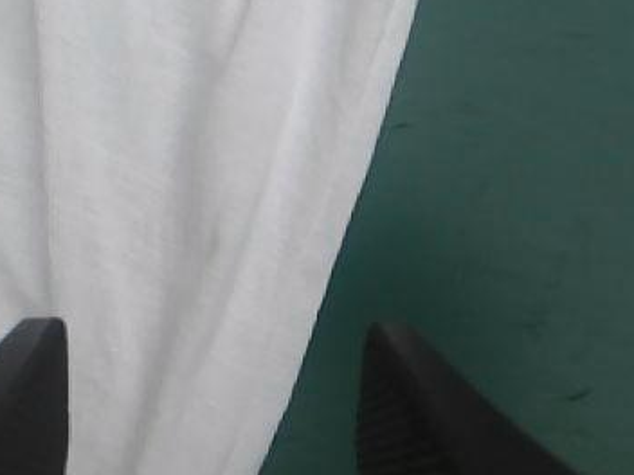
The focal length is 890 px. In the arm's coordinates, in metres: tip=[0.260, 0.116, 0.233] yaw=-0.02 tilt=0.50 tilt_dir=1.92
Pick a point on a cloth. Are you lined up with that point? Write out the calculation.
Cloth: at (2, 44)
Going straight down, the gripper lands at: (302, 306)
Gap right in the picture ≈ -0.099 m
Gap up in the picture ≈ 0.083 m
Picture right, in the arm's axes = (cos(yaw), sin(yaw)) = (cos(-0.02), sin(-0.02)) = (1.000, -0.020)
Picture up, in the arm's axes = (-sin(yaw), cos(yaw)) = (0.020, 1.000)
Move = gap right * picture right + gap up * picture up = -0.099 * (1.000, -0.020) + 0.083 * (0.020, 1.000) = (-0.097, 0.085) m
Goal = tip + move = (0.260, 0.116) + (-0.097, 0.085) = (0.163, 0.201) m
Distance to move = sqrt((-0.097)^2 + 0.085^2) = 0.129 m
Lined up (within 0.02 m)? 0.129 >= 0.02, so no
